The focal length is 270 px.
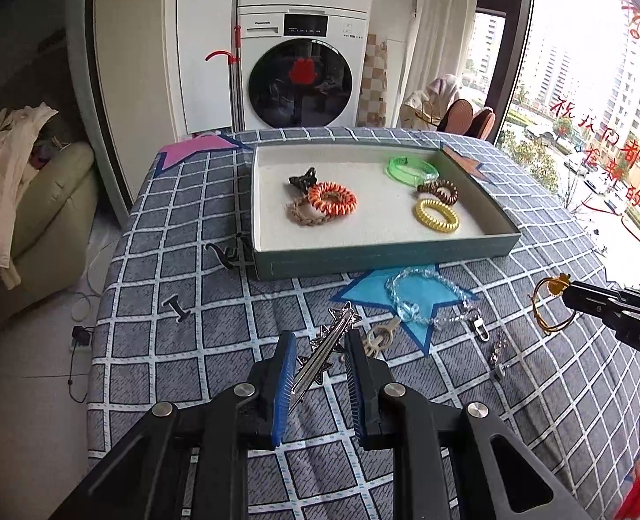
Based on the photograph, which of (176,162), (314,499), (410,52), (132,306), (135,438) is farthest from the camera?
(410,52)

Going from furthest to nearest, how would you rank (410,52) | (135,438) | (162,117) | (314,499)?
(410,52), (162,117), (314,499), (135,438)

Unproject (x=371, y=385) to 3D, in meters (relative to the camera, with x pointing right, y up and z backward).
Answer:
(0.016, -0.039, -0.076)

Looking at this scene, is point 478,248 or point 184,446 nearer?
point 184,446

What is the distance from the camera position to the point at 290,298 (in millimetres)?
216

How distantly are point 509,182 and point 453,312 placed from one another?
1.243 ft

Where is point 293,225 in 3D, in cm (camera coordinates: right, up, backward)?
(-2.7, 3.5, -27.4)

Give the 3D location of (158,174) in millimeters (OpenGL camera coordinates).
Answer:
(-242, 129, -342)

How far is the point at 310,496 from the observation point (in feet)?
0.38

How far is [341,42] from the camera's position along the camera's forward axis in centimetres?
95.7

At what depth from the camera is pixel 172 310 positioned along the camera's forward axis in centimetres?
20.2

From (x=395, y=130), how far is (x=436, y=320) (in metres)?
0.44

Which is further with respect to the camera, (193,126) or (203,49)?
(193,126)

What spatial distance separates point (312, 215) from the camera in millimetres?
275

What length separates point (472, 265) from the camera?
257 millimetres

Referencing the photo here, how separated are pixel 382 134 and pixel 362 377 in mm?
502

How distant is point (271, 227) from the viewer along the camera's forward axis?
0.27 m

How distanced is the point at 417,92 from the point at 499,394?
1174 mm

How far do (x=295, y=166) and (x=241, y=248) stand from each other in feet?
0.55

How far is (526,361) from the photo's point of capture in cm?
18.1

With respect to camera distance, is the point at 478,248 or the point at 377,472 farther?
the point at 478,248

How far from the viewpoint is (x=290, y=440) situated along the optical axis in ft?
0.47

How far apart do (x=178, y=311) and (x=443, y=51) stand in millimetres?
1379
